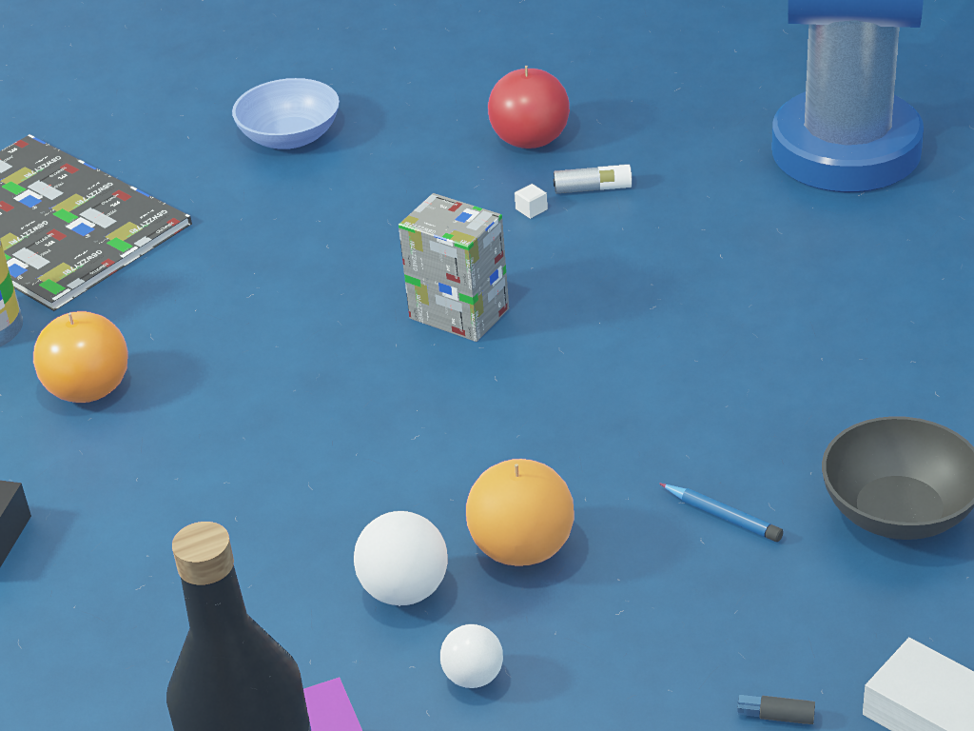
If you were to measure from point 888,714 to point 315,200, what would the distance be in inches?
30.69

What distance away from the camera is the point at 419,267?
1.577 meters

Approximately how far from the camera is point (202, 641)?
3.358ft

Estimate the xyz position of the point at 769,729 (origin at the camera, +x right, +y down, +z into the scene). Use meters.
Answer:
(0.186, 0.240, 1.255)

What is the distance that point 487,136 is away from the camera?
1838mm

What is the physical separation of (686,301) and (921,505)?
12.07 inches

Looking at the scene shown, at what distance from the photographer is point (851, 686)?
127.9 cm

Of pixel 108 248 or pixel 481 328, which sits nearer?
pixel 481 328

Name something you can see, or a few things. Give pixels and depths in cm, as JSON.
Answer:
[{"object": "ball", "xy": [400, 558], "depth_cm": 132.1}, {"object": "pen", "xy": [727, 512], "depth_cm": 140.2}]

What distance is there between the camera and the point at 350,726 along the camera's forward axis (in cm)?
121.4

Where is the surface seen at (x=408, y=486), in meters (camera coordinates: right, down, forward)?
(-0.060, 0.093, 1.461)

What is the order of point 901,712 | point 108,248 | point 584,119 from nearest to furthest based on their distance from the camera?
point 901,712
point 108,248
point 584,119

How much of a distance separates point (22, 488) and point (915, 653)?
0.670 m

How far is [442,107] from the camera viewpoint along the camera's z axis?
1.885 metres

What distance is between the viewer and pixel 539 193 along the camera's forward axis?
172.0cm

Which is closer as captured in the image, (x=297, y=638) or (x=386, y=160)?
(x=297, y=638)

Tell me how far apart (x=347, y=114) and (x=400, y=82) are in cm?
7.6

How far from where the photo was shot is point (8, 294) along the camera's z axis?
1619 mm
